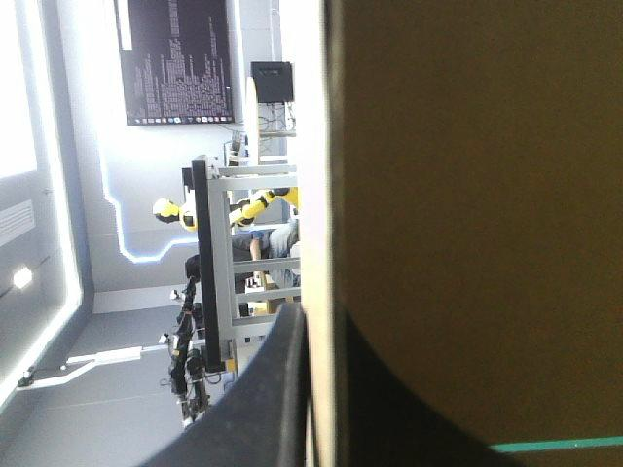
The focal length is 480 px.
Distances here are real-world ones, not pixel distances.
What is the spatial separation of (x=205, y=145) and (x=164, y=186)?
49.8 centimetres

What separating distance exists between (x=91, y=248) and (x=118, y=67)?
5.028 feet

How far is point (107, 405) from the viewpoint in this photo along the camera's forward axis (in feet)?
10.74

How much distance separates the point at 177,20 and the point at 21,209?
185.1 centimetres

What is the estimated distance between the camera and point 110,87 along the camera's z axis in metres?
3.90

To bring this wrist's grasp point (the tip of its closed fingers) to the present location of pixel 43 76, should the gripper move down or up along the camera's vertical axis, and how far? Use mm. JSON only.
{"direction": "up", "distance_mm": 1021}

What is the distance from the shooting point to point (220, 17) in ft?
12.85

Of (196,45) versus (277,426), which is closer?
(277,426)

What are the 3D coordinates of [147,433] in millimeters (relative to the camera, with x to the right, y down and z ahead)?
(-1014, 1421, 3078)

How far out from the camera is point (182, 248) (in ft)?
14.09

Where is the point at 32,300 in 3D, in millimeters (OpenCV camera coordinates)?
(-2017, 666, 3569)

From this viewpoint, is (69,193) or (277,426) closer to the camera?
(277,426)

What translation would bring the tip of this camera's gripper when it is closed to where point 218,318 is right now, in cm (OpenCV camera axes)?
(-23.4, 25.3, 113.6)

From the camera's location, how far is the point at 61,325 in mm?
3809

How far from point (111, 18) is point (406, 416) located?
170.13 inches

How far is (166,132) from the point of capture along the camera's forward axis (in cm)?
404.7

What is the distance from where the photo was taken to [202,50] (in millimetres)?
3934

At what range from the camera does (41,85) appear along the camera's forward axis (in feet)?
11.88

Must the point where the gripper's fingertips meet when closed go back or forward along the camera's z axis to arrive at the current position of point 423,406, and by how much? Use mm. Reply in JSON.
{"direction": "back", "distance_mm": 47}

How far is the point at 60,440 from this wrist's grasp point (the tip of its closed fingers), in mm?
3578

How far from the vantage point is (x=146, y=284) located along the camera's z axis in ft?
14.13

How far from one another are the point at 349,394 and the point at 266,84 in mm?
3410

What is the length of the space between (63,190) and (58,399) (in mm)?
1549

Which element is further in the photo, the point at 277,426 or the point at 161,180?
the point at 161,180

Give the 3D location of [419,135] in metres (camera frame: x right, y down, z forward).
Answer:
(0.021, -0.014, 0.091)
